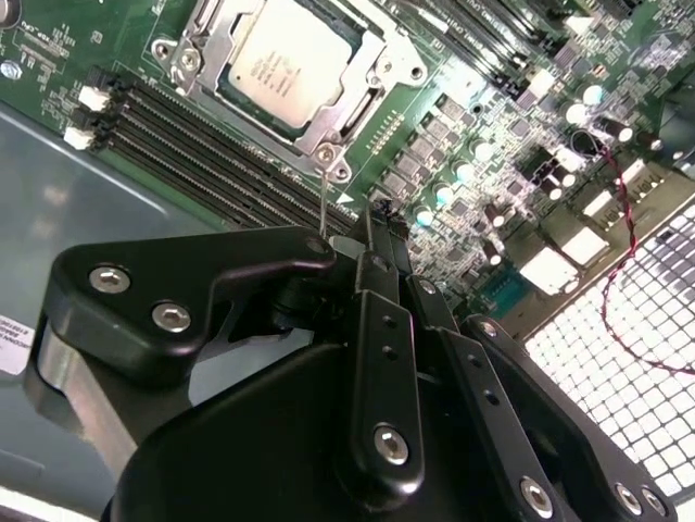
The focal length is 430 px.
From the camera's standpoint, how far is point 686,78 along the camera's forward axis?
7.21 inches

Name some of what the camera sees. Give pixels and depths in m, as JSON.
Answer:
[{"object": "thin metal lever", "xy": [323, 200], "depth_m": 0.214}, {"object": "cpu cover", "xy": [204, 67], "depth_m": 0.180}]

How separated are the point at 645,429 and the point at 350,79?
0.559 ft

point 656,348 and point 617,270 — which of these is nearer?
point 656,348

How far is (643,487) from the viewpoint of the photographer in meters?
0.082

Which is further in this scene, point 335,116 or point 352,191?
point 352,191

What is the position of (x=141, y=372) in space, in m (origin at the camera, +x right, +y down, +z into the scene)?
(-0.032, 0.018, 0.068)

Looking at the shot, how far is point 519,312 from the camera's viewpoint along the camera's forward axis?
22.3cm

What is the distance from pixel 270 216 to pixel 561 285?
0.146 metres

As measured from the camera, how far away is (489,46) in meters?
0.177

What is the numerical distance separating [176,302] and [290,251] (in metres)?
0.035

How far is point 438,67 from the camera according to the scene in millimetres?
184

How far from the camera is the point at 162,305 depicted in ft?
0.238

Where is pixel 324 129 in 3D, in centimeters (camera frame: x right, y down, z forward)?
(-1.0, -5.7, 19.1)

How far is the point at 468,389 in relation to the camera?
0.083m

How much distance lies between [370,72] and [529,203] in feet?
0.333

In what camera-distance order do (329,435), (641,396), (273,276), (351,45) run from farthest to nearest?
(351,45) → (641,396) → (273,276) → (329,435)

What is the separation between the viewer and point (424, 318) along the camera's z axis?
108 millimetres
